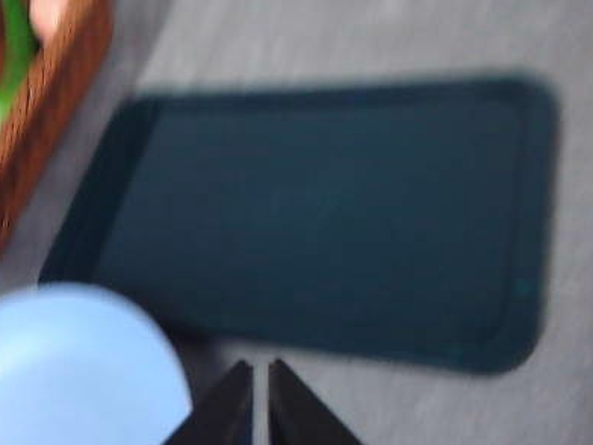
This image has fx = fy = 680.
Turning the image 90 degrees counterclockwise, in which half would the light blue plate at (x=5, y=423) land, top or bottom?
Bottom
If a crop mistakenly cut the part of the light blue plate at (x=5, y=423) out of the photo, which half was kept, left or right?
Right
